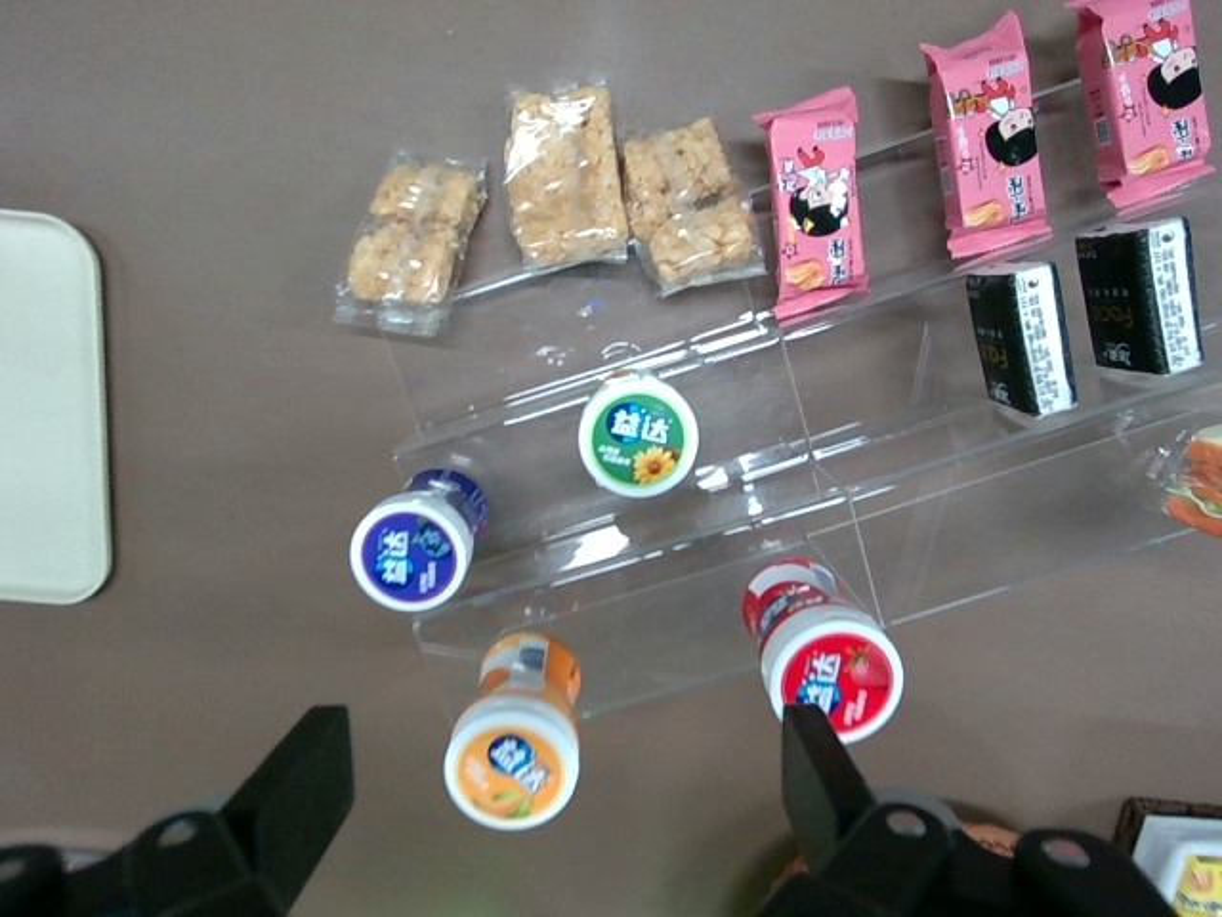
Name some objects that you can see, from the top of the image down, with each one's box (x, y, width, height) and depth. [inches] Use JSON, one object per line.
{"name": "pink snack packet", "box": [1067, 0, 145, 208], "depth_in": 16.0}
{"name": "pink snack packet", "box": [920, 11, 130, 247], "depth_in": 16.0}
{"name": "clear acrylic display stand", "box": [388, 84, 834, 632], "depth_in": 20.1}
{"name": "pink snack packet", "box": [754, 88, 115, 231], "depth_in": 16.6}
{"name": "white plastic tray", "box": [0, 210, 111, 394], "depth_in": 20.2}
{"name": "black small box", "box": [1077, 218, 126, 156], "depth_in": 14.0}
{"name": "black small box", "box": [966, 262, 111, 154], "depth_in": 14.0}
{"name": "orange gum bottle", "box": [445, 632, 135, 199], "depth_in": 11.7}

